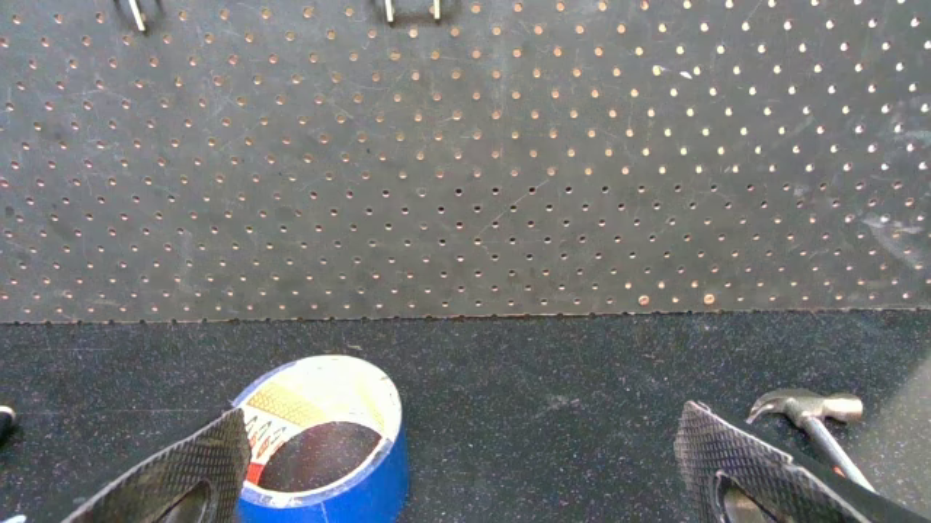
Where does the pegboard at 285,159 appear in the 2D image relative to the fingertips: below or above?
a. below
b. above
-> b.
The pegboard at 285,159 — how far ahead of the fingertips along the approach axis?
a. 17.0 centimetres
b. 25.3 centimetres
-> b.
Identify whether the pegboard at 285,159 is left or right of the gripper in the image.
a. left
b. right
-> a.
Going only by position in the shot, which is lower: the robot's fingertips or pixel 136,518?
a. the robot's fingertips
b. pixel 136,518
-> b.
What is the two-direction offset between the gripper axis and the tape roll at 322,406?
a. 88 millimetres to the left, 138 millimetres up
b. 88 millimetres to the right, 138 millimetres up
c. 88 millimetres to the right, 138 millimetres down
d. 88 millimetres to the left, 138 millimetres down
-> d.
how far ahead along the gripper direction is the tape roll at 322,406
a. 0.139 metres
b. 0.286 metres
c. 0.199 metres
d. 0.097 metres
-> a.
